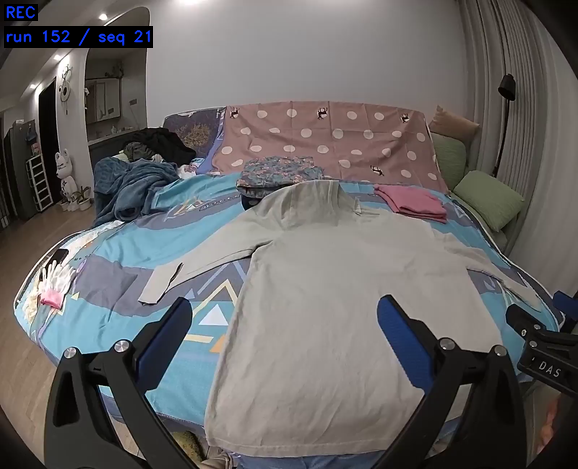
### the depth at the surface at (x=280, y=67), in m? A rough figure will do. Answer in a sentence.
By my estimate, the surface at (x=280, y=67) is 1.29 meters from the camera.

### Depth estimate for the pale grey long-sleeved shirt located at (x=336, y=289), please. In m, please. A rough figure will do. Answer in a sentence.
The camera is separated from the pale grey long-sleeved shirt located at (x=336, y=289) by 0.36 meters.

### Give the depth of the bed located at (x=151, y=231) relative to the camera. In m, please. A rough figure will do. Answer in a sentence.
The range from the camera to the bed located at (x=151, y=231) is 0.75 meters.

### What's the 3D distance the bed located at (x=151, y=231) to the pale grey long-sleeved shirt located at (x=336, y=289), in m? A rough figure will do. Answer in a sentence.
A string stretched from the bed located at (x=151, y=231) to the pale grey long-sleeved shirt located at (x=336, y=289) would measure 0.72 meters.

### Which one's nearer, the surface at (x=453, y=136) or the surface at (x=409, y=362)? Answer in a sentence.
The nearer to the camera, of the surface at (x=453, y=136) and the surface at (x=409, y=362), is the surface at (x=409, y=362).

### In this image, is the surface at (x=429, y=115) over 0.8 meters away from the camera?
Yes

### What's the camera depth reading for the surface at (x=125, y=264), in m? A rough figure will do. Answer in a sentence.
Along the camera's viewing axis, the surface at (x=125, y=264) is 0.56 meters out.

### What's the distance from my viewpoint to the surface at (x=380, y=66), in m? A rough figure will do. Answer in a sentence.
In this image, the depth of the surface at (x=380, y=66) is roughly 1.15 meters.

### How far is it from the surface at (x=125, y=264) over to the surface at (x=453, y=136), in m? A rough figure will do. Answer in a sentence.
The distance separating the surface at (x=125, y=264) and the surface at (x=453, y=136) is roughly 1.96 meters.

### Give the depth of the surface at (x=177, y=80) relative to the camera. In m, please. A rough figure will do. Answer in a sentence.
The surface at (x=177, y=80) appears at a camera distance of 1.42 meters.

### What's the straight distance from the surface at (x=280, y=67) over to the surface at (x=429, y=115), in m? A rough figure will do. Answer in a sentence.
The vector from the surface at (x=280, y=67) to the surface at (x=429, y=115) has a length of 1.17 meters.

